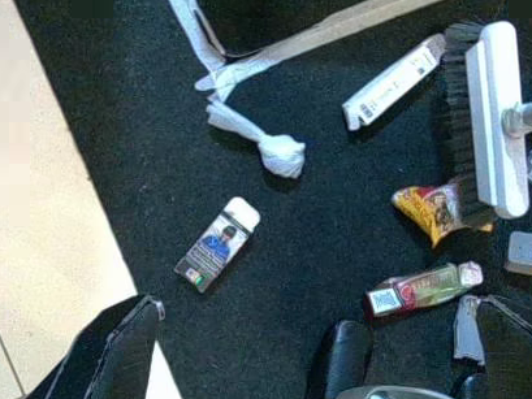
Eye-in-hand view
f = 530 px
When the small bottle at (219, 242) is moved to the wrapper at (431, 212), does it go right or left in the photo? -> right
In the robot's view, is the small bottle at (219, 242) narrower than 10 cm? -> yes
